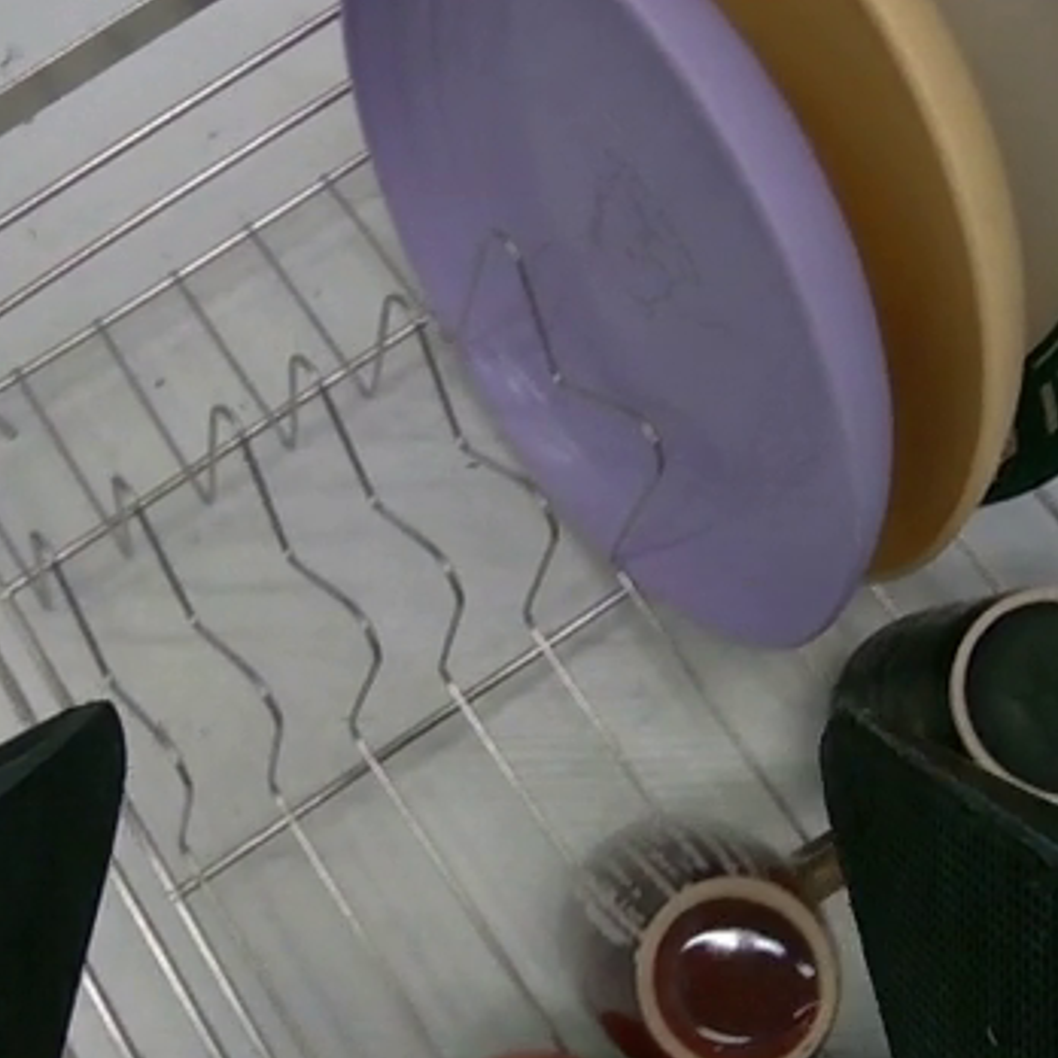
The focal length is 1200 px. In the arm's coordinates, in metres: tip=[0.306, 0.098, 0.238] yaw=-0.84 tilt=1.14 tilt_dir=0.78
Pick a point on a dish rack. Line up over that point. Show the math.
Dish rack: at (89, 390)
Going straight down, the gripper lands at: (543, 801)
Error right in the image: about -0.153 m
Error up in the image: about 0.137 m
Image right, in the arm's axes = (cos(yaw), sin(yaw)) = (cos(-0.84), sin(-0.84)) = (0.667, -0.745)
Image up, in the arm's axes = (-sin(yaw), cos(yaw)) = (0.745, 0.667)
Move = error right * image right + error up * image up = -0.153 * (0.667, -0.745) + 0.137 * (0.745, 0.667) = (0.000, 0.205) m
Target = tip + move = (0.306, 0.098) + (0.000, 0.205) = (0.306, 0.303) m
Length of the move = sqrt(0.000^2 + 0.205^2) = 0.205 m
Lined up to begin with (within 0.02 m)? 0.205 >= 0.02, so no
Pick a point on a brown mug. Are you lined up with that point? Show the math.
Brown mug: at (725, 977)
Going straight down, the gripper lands at: (543, 801)
Error right in the image: about 0.042 m
Error up in the image: about -0.042 m
Image right, in the arm's axes = (cos(yaw), sin(yaw)) = (cos(-0.84), sin(-0.84)) = (0.667, -0.745)
Image up, in the arm's axes = (-sin(yaw), cos(yaw)) = (0.745, 0.667)
Move = error right * image right + error up * image up = 0.042 * (0.667, -0.745) + (-0.042) * (0.745, 0.667) = (-0.003, -0.059) m
Target = tip + move = (0.306, 0.098) + (-0.003, -0.059) = (0.303, 0.039) m
Length of the move = sqrt((-0.003)^2 + (-0.059)^2) = 0.059 m
Lined up (within 0.02 m)? 0.059 >= 0.02, so no
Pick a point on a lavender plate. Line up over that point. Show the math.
Lavender plate: at (633, 266)
Going straight down, the gripper lands at: (543, 801)
Error right in the image: about 0.026 m
Error up in the image: about 0.112 m
Image right, in the arm's axes = (cos(yaw), sin(yaw)) = (cos(-0.84), sin(-0.84)) = (0.667, -0.745)
Image up, in the arm's axes = (-sin(yaw), cos(yaw)) = (0.745, 0.667)
Move = error right * image right + error up * image up = 0.026 * (0.667, -0.745) + 0.112 * (0.745, 0.667) = (0.101, 0.055) m
Target = tip + move = (0.306, 0.098) + (0.101, 0.055) = (0.407, 0.153) m
Length of the move = sqrt(0.101^2 + 0.055^2) = 0.115 m
Lined up to begin with (within 0.02 m)? 0.115 >= 0.02, so no
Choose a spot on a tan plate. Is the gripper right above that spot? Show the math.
Tan plate: at (846, 114)
Going straight down, the gripper lands at: (543, 801)
Error right in the image: about 0.063 m
Error up in the image: about 0.109 m
Image right, in the arm's axes = (cos(yaw), sin(yaw)) = (cos(-0.84), sin(-0.84)) = (0.667, -0.745)
Image up, in the arm's axes = (-sin(yaw), cos(yaw)) = (0.745, 0.667)
Move = error right * image right + error up * image up = 0.063 * (0.667, -0.745) + 0.109 * (0.745, 0.667) = (0.123, 0.026) m
Target = tip + move = (0.306, 0.098) + (0.123, 0.026) = (0.429, 0.124) m
Length of the move = sqrt(0.123^2 + 0.026^2) = 0.126 m
Lined up (within 0.02 m)? 0.126 >= 0.02, so no
